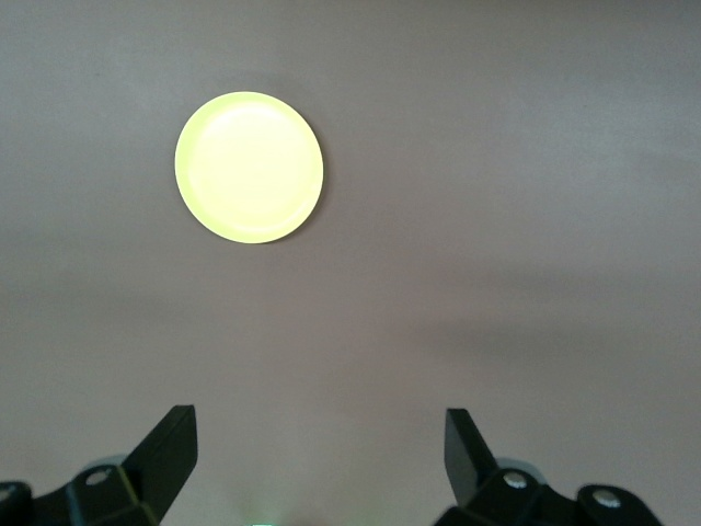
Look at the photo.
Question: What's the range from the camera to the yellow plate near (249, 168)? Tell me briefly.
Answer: Depth: 540 mm.

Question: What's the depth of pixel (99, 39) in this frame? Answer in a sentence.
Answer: That's 508 mm.

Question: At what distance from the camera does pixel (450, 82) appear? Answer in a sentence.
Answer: Pixel (450, 82) sits about 518 mm away.

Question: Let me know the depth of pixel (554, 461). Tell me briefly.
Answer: Around 637 mm.

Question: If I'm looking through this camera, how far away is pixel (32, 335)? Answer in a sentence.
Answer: It's roughly 594 mm from the lens.

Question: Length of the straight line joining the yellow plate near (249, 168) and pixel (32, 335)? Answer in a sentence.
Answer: I get 396 mm.

